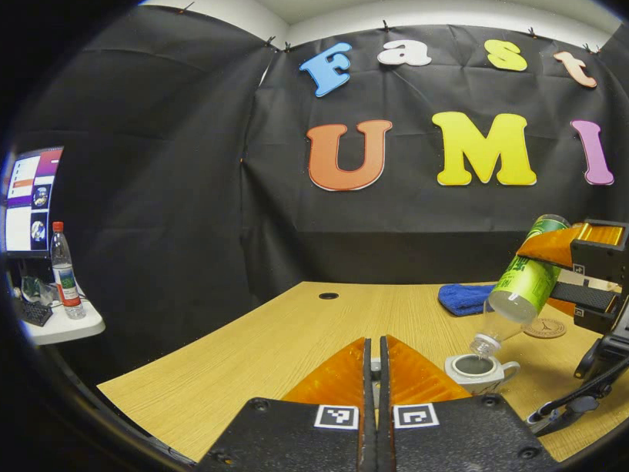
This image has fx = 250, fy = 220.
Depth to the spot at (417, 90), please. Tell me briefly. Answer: It's about 66.0 centimeters away.
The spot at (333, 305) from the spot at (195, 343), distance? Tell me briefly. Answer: Looks like 32.7 centimeters.
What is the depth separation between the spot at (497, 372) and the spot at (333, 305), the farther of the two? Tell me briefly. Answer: Just about 41.1 centimeters.
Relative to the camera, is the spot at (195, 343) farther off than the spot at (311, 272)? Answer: no
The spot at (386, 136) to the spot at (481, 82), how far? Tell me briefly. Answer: About 45.5 centimeters apart.
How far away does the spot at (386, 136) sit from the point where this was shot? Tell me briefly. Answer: About 70.7 centimeters from the camera.
